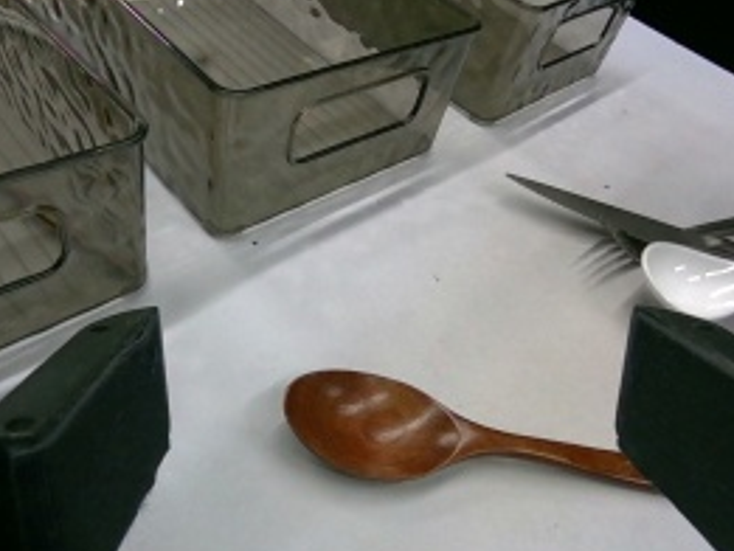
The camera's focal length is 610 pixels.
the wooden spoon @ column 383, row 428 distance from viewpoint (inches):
8.3
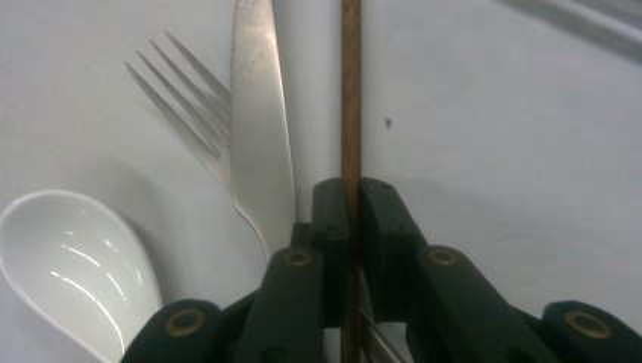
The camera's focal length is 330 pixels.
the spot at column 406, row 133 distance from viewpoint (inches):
4.5
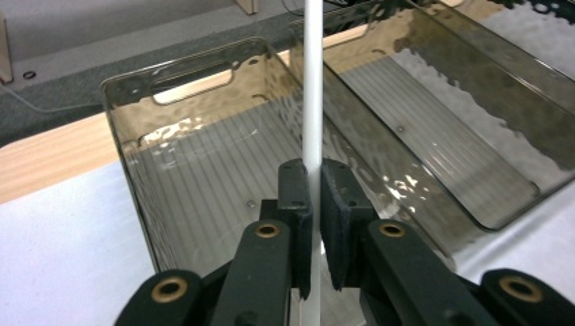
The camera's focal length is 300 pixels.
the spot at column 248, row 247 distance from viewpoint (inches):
2.5
